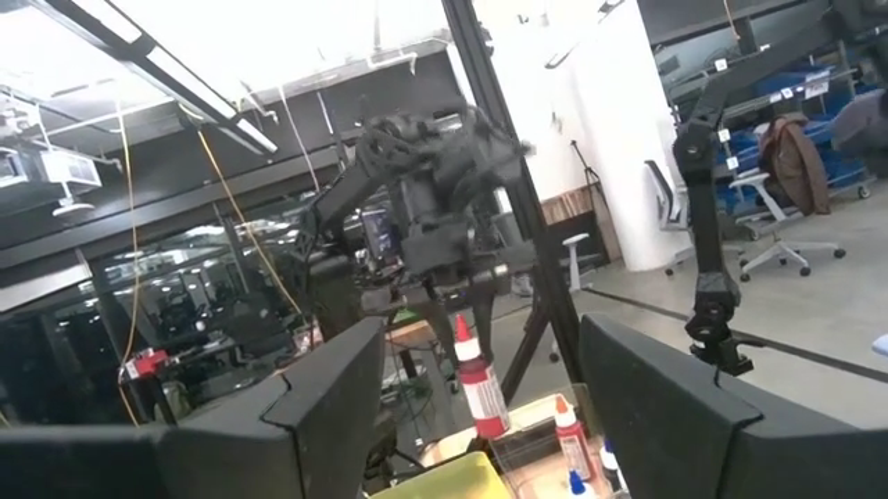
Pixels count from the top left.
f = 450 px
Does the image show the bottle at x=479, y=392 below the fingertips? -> yes
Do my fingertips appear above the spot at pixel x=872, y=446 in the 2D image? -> yes
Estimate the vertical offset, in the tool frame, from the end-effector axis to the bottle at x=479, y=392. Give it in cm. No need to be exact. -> 22 centimeters down
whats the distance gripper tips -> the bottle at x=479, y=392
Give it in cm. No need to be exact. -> 35 centimeters
